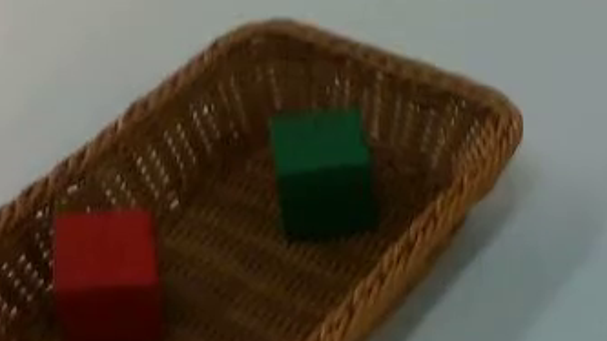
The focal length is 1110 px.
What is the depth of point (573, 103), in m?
0.690
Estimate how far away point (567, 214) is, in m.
0.619
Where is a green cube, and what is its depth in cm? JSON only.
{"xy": [321, 150], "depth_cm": 57.6}
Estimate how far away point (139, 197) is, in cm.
61.1
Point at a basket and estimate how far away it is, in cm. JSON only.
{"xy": [265, 312], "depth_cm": 56.9}
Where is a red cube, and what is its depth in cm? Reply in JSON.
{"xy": [106, 290], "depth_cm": 52.2}
